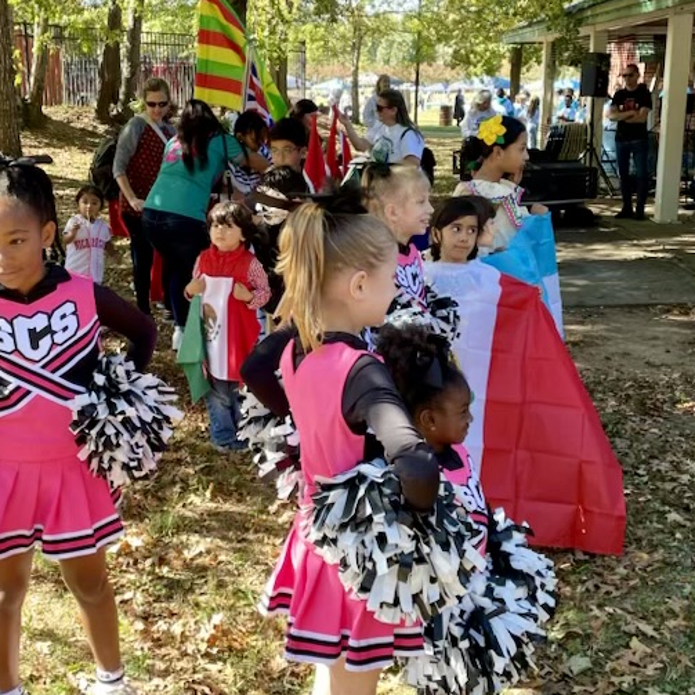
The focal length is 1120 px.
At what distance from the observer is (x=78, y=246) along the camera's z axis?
8.18m

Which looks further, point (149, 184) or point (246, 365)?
point (149, 184)

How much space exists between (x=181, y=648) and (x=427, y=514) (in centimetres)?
210

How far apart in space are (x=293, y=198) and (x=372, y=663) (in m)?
3.64

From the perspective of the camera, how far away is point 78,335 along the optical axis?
325cm

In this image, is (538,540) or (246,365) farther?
(538,540)

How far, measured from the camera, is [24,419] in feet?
10.6

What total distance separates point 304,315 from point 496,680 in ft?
3.89

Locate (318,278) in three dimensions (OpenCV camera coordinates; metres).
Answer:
(-0.07, -0.16, 2.64)

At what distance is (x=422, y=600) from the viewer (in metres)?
2.50

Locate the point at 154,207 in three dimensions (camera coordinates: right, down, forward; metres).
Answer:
(-1.26, -0.91, 7.30)

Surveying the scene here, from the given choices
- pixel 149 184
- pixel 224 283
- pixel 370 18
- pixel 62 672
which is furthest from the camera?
pixel 370 18

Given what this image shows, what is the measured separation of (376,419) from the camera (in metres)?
2.39

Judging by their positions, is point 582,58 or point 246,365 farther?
point 582,58

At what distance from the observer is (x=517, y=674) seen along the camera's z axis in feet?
10.3

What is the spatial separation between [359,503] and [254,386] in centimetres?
66

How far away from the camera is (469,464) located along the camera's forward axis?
3.34 m

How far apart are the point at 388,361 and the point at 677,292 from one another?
853cm

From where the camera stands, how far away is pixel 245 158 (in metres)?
7.64

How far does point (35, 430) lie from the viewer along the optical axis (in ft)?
10.6

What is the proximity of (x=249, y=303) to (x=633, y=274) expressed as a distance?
22.8 ft

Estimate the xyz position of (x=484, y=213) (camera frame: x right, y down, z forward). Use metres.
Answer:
(0.59, -0.57, 4.81)

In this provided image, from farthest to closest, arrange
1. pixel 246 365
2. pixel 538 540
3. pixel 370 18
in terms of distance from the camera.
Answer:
pixel 370 18 → pixel 538 540 → pixel 246 365
